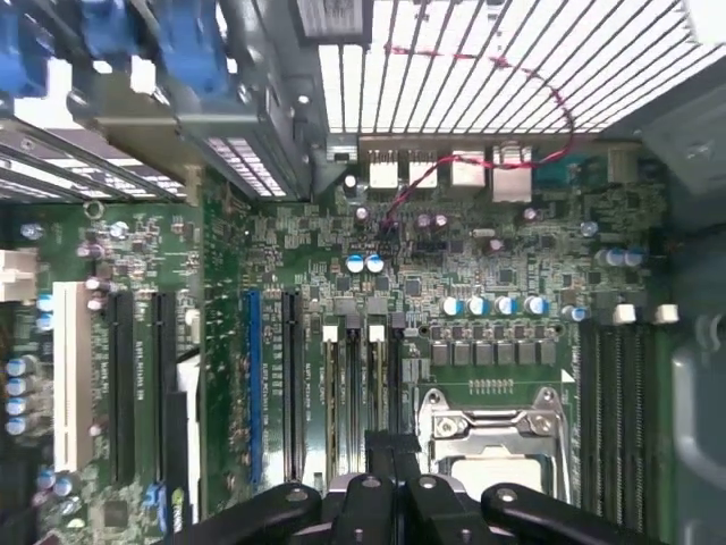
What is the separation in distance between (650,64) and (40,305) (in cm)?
25.5

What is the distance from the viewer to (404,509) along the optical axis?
4.51 inches

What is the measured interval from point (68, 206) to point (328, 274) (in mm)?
130

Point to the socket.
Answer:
(498,455)

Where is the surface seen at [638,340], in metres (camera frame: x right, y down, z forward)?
(0.135, 0.030, 0.217)

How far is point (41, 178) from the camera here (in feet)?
0.557

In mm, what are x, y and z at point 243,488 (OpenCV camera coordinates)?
(-50, 89, 189)

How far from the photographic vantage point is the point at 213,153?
135mm

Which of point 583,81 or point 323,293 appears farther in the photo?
point 323,293

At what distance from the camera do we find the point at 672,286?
22.1cm

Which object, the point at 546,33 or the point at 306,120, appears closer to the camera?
the point at 546,33

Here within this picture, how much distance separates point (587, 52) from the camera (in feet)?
0.387

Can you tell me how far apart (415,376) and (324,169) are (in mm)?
108

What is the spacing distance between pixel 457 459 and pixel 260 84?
0.182 m

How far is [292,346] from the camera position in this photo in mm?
214

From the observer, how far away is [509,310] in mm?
212

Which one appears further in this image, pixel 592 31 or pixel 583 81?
pixel 583 81

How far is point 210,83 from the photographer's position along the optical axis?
10.1cm
